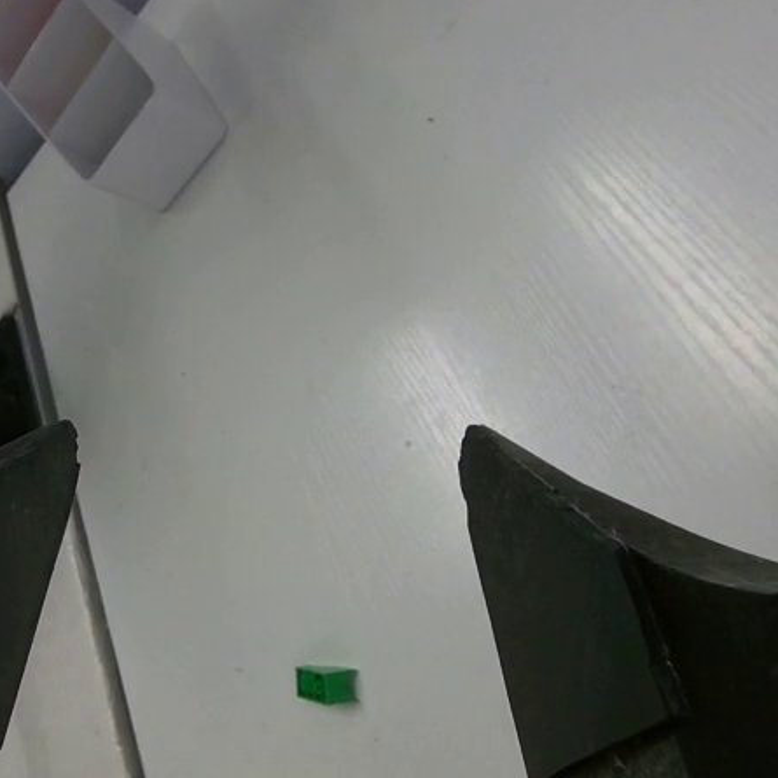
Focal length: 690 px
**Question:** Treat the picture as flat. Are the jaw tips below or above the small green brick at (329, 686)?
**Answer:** In the picture, the jaw tips are above the small green brick at (329, 686).

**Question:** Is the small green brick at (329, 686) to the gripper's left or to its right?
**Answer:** Going by the photo, right.

